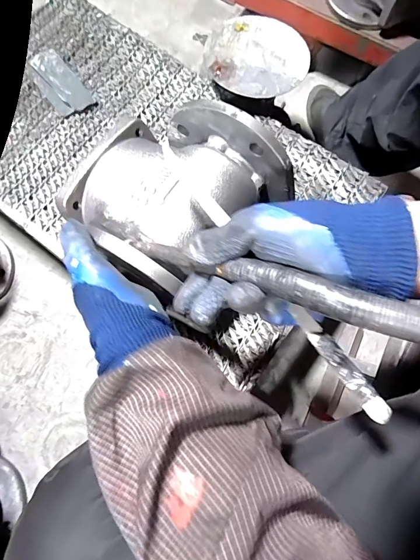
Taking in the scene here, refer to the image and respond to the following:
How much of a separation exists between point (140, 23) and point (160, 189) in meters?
0.776

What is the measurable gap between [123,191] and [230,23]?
15.95 inches

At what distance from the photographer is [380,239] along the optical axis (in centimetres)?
20.2

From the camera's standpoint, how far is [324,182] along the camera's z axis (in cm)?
53.2

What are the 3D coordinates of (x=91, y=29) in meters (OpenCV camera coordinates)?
(-0.207, -0.440, 0.601)

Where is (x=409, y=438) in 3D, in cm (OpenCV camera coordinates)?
(16.6, 13.2, 28.5)

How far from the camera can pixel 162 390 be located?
208 millimetres

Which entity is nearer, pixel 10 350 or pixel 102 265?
pixel 102 265

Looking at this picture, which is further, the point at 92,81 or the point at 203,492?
the point at 92,81

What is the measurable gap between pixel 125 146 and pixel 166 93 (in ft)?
0.828

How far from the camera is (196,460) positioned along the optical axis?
195 mm

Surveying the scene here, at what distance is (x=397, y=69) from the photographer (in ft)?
1.690

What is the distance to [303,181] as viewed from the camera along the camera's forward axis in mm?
534

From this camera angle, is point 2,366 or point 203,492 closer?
point 203,492

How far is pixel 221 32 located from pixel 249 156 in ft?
1.047

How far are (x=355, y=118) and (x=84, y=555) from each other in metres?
0.687

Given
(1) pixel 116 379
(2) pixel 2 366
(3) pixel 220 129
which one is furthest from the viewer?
(2) pixel 2 366

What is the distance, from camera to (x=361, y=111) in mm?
591

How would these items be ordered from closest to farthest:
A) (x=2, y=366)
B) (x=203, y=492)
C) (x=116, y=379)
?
(x=203, y=492) → (x=116, y=379) → (x=2, y=366)

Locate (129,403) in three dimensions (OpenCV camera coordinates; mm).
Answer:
(-50, 77, 214)

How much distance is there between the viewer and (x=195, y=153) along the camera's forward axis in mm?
375

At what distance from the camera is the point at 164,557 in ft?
0.576

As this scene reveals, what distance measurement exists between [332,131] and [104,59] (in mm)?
431
